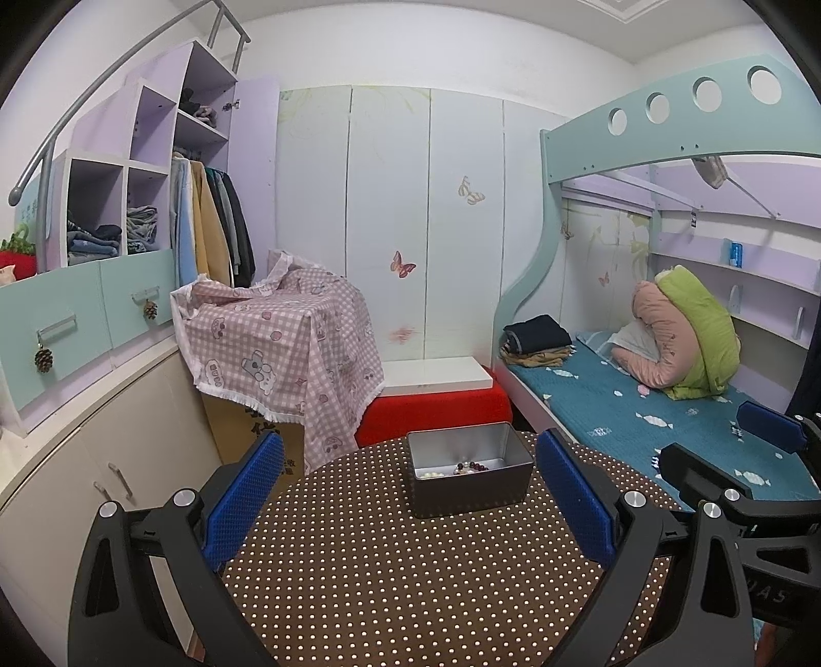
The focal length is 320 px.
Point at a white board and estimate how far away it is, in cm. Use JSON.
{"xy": [389, 119], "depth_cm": 129.8}
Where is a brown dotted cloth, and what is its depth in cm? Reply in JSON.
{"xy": [337, 577], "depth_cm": 25.4}
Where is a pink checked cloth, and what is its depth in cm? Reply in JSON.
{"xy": [286, 346], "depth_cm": 80.3}
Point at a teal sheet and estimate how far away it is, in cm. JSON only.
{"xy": [600, 404], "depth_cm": 110.0}
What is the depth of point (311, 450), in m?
0.825
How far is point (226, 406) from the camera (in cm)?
88.5
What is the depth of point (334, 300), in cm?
105.9
